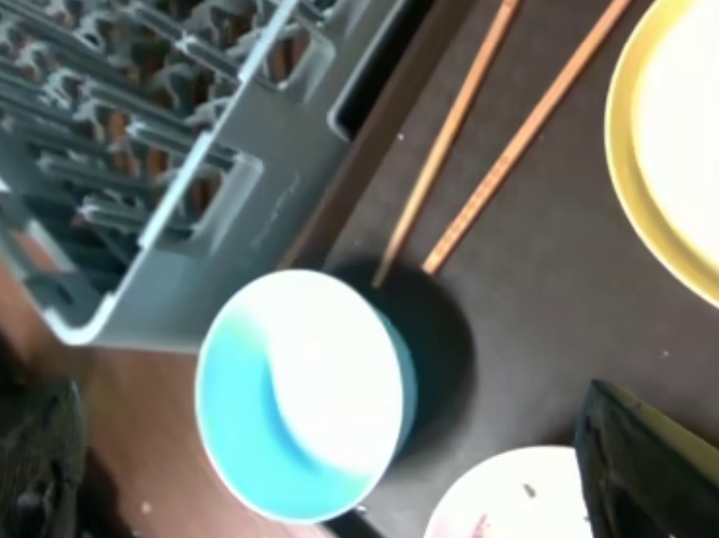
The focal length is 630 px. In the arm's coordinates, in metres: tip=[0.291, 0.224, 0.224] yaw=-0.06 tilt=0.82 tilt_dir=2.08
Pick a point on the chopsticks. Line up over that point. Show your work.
Chopsticks: at (574, 70)
Going straight down, the gripper lands at: (576, 384)
Offset right in the picture ≈ 0.012 m
Offset up in the picture ≈ 0.150 m
Picture right, in the arm's axes = (cos(yaw), sin(yaw)) = (cos(-0.06), sin(-0.06)) = (0.998, -0.060)
Picture up, in the arm's axes = (-sin(yaw), cos(yaw)) = (0.060, 0.998)
Move = offset right × picture right + offset up × picture up = 0.012 × (0.998, -0.060) + 0.150 × (0.060, 0.998) = (0.021, 0.149) m
Target = tip + move = (0.291, 0.224) + (0.021, 0.149) = (0.312, 0.373) m
Distance to move = √(0.021² + 0.149²) = 0.150 m
Already lined up (within 0.02 m)? 0.150 ≥ 0.02, so no
